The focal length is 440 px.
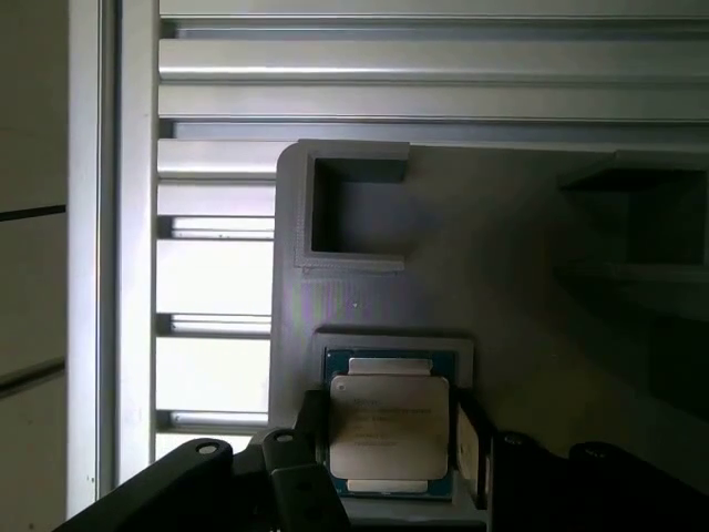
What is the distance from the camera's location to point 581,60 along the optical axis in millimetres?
169

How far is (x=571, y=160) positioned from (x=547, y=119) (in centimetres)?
2.0

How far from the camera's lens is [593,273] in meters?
0.143

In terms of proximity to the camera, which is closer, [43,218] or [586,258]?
[586,258]

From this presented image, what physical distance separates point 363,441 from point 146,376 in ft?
0.306

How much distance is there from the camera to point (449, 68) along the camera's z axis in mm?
171

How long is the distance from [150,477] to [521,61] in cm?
18.3

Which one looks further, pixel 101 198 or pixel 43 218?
pixel 43 218

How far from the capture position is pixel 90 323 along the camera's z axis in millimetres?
176

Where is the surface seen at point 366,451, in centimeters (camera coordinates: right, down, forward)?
(0.4, 6.4, 15.4)

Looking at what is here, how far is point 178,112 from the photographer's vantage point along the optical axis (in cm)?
17.4

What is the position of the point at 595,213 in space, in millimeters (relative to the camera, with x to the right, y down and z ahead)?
(90, -22, 163)

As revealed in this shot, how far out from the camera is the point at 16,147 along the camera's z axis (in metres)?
1.028

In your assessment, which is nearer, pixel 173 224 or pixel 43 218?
pixel 173 224

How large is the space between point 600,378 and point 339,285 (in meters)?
0.106

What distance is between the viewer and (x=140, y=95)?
0.175m

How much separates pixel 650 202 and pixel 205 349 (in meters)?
0.175

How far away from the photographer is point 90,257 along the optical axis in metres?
0.176

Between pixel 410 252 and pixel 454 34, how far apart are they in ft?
0.290

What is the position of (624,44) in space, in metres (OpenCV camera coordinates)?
(0.105, -0.088, 0.168)

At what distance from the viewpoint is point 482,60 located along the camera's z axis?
17.0 cm
